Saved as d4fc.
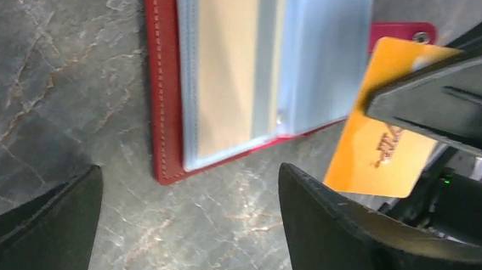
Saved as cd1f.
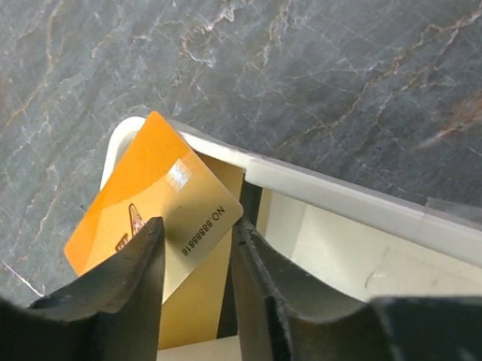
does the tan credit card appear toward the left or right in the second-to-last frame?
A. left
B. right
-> B
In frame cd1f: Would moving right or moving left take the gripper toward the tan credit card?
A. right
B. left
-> B
